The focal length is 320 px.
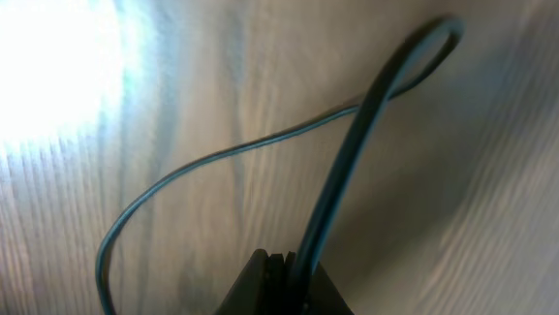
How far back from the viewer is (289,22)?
0.191m

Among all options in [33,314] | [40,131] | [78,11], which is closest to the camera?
[78,11]

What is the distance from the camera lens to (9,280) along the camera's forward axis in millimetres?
227

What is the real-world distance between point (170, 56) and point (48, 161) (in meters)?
0.103

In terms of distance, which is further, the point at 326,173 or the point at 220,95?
the point at 326,173

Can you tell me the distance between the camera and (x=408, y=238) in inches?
10.87

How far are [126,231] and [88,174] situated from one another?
0.049m

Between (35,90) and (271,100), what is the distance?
139mm

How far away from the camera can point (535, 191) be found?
0.923 feet

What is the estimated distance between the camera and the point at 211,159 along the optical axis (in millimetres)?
217

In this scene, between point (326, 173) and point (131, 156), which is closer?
point (131, 156)

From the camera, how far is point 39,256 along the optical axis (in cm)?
22.3

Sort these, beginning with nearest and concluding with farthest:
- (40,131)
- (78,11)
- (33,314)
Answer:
(78,11)
(40,131)
(33,314)

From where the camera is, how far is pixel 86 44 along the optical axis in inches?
6.98

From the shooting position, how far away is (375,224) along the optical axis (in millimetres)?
263

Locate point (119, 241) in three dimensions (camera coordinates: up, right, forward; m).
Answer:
(-0.061, -0.116, 0.230)

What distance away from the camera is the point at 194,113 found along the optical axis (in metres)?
0.202

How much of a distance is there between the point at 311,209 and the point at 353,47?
12.3 cm

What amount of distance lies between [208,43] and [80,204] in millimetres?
139

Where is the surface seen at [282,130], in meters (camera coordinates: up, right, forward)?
(0.019, 0.002, 0.217)

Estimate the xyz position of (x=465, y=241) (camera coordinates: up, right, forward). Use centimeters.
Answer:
(-7.9, 17.4, 29.0)

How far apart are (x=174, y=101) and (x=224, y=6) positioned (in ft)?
0.211

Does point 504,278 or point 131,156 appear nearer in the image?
point 131,156
